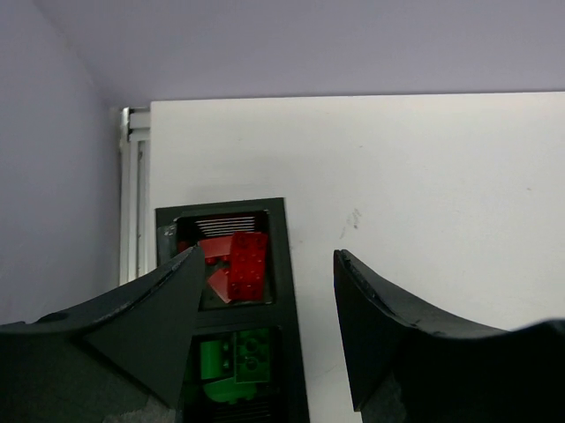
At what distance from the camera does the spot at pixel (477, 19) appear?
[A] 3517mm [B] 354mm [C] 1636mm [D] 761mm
[B]
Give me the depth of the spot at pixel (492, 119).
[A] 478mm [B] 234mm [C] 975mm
[A]
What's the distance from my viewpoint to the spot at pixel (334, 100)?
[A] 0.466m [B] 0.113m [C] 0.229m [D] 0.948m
[A]
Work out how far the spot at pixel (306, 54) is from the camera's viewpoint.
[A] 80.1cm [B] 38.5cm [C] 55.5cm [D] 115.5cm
[B]
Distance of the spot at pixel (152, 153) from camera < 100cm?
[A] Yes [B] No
[A]
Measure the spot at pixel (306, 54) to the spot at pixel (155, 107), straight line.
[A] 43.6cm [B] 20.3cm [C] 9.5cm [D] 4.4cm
[B]
